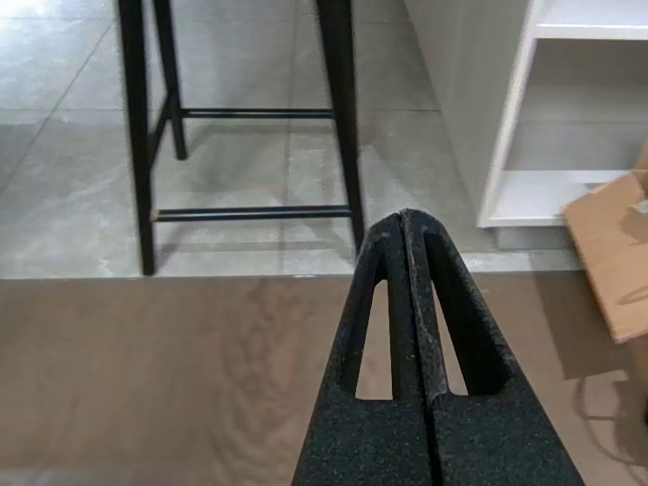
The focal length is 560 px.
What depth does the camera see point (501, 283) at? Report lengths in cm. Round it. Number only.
103

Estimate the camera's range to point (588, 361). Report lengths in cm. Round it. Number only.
90

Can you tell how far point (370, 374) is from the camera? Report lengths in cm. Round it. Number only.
89

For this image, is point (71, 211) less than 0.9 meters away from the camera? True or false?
false

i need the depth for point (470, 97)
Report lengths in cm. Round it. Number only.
104

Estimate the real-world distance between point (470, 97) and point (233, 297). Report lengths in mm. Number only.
569

